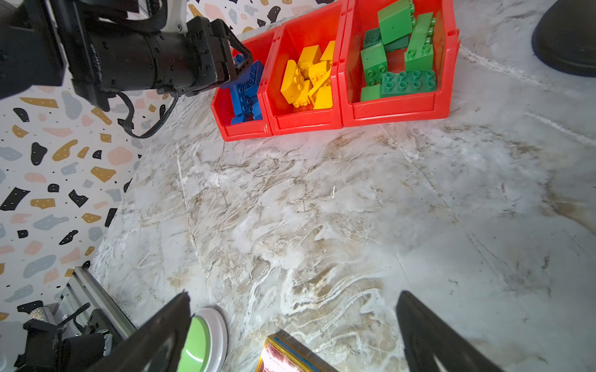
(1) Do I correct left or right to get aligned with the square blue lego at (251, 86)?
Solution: Left!
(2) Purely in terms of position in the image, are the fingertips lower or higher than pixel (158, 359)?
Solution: In the image, the fingertips appear higher than pixel (158, 359).
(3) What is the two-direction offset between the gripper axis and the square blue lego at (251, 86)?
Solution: You'd move 7.6 cm to the left and 6.4 cm up.
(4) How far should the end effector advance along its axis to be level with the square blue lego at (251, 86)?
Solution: About 38.0 cm, forward only.
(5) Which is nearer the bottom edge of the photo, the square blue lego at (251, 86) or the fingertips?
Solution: The fingertips are closer to the bottom edge than the square blue lego at (251, 86).
